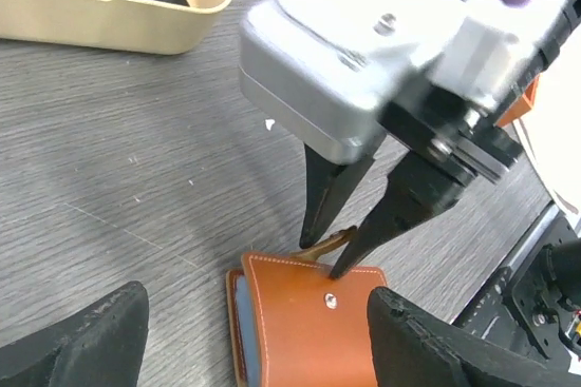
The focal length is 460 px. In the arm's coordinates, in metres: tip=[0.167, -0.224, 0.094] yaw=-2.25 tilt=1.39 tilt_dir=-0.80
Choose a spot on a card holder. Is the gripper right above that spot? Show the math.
Card holder: pixel (299, 332)
Spot straight below the gripper: (160, 347)
Offset right in the image: about 0.061 m
Offset up in the image: about 0.010 m
Image right, in the arm's axes = (cos(yaw), sin(yaw)) = (cos(-2.25), sin(-2.25)) = (-0.628, -0.778)
Image up, in the arm's axes = (-sin(yaw), cos(yaw)) = (0.778, -0.628)
Move = offset right * image right + offset up * image up = 0.061 * (-0.628, -0.778) + 0.010 * (0.778, -0.628) = (-0.031, -0.054) m
New position = tip + move = (0.167, -0.224) + (-0.031, -0.054) = (0.136, -0.278) m
Distance to move = sqrt((-0.031)^2 + (-0.054)^2) = 0.062 m
Lined up (within 0.02 m)? 0.062 >= 0.02, so no
